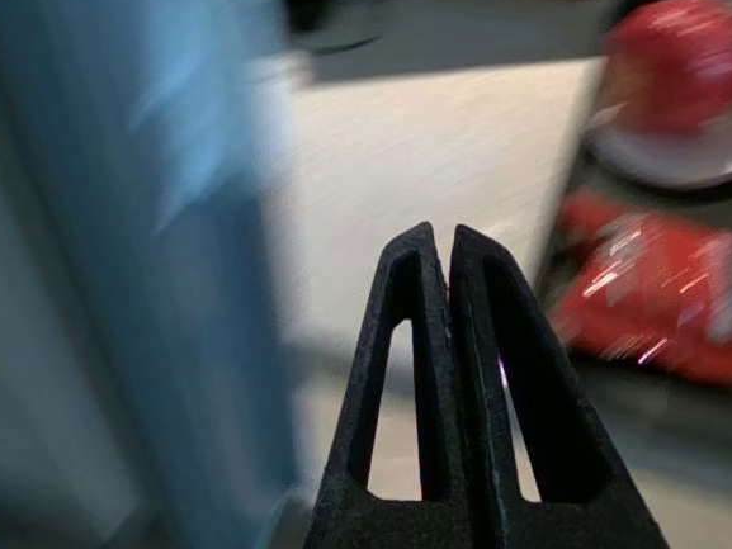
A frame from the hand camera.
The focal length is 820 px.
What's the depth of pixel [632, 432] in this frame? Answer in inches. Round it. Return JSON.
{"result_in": 14}
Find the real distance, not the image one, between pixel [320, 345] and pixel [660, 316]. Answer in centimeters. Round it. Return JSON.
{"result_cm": 17}
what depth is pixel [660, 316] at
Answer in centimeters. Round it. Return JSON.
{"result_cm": 37}
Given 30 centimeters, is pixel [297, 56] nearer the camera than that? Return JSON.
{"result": false}
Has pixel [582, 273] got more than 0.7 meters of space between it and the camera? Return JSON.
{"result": false}
